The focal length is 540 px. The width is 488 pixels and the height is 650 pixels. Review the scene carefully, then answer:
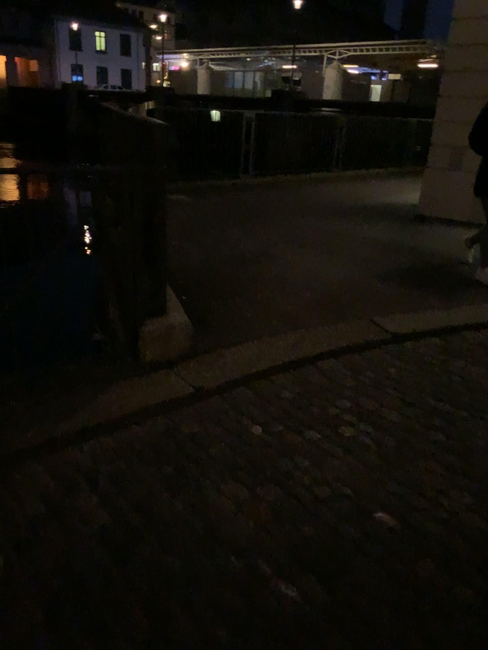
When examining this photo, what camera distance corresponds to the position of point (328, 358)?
10.2 ft

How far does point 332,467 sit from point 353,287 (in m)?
2.24

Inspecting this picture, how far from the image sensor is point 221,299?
375 centimetres

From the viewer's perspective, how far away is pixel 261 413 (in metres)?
2.55

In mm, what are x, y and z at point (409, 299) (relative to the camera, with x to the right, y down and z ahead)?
(1229, -135, 3963)

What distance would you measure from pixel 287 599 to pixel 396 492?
66 centimetres

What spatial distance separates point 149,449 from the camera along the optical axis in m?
2.26

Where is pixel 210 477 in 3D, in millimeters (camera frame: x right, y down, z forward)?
(-125, 622, 2088)

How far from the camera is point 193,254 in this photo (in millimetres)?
4684

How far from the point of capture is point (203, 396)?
2.67m

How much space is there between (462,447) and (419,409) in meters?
0.33

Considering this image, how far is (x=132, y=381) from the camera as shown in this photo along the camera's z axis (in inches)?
107

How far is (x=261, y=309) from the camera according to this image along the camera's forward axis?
364 centimetres

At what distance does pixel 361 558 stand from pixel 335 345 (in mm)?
1664

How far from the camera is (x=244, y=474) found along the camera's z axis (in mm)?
2107

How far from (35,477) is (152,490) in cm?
47

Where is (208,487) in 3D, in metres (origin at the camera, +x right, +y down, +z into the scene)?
(-0.13, 0.64, 2.03)
